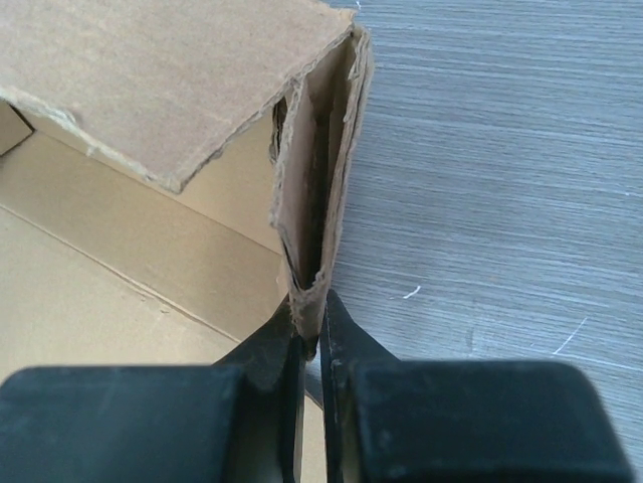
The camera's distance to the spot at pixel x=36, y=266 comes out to 11 in.
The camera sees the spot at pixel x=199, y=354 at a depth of 10 in.
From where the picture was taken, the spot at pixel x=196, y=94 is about 3 in away.
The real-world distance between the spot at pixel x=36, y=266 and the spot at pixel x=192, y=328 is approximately 5 in.
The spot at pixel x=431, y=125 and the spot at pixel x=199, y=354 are 8 in apart.
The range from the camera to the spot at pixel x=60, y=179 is 11 in.
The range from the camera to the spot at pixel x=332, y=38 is 3 in.
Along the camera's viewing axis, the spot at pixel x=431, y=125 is 10 in out.
